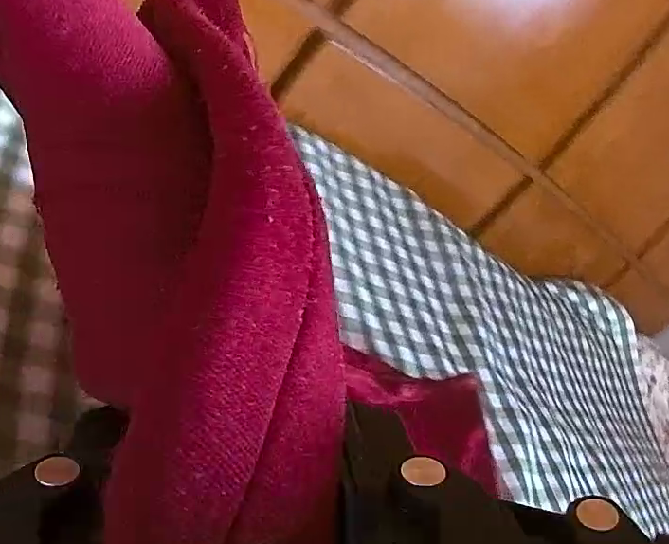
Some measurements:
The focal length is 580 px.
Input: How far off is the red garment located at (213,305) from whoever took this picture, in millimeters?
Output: 90 mm or so.
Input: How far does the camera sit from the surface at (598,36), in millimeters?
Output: That's 637 mm.
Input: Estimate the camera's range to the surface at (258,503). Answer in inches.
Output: Looks like 3.1 in.
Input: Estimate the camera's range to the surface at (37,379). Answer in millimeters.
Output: Depth: 232 mm.
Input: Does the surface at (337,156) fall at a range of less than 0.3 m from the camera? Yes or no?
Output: no
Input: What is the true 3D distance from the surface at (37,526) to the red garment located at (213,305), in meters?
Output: Around 0.043 m.
